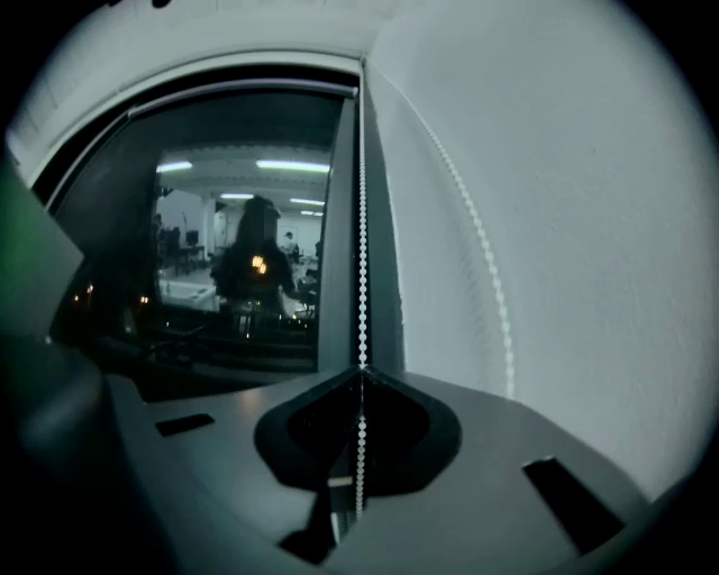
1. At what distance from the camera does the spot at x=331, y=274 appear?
6.0 inches.
